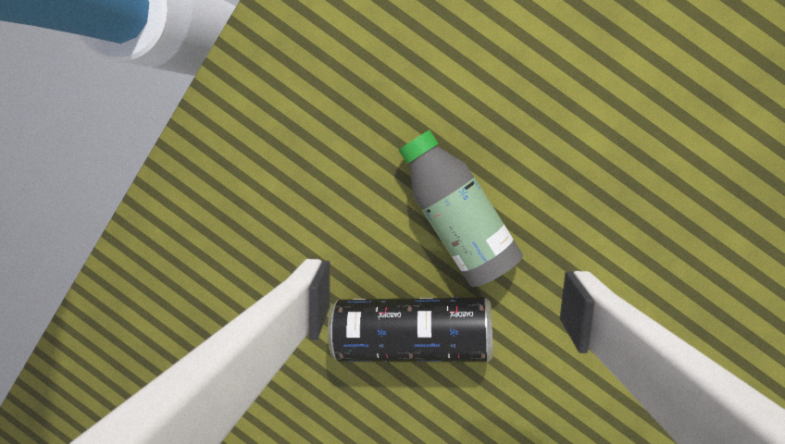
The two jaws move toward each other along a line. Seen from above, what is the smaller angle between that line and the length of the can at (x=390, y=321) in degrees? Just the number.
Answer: 6
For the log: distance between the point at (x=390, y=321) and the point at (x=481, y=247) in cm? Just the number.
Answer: 9.6
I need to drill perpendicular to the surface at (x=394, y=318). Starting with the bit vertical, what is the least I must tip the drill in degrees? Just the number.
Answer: 41
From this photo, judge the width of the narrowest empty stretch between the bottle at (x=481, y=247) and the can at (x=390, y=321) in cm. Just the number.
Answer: 1.1
